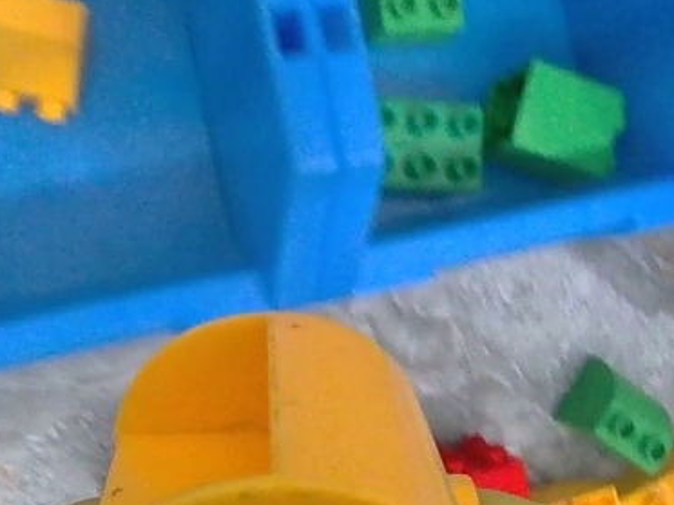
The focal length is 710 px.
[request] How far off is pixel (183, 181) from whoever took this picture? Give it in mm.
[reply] Pixel (183, 181) sits about 257 mm away.
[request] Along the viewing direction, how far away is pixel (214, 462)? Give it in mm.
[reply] That's 73 mm.
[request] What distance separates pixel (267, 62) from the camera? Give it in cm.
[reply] Close to 15.9 cm.
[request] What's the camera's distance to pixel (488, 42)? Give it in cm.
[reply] About 29.0 cm from the camera.
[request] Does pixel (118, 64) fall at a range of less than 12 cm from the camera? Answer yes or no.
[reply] no
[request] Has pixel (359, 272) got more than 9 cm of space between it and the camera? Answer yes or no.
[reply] yes
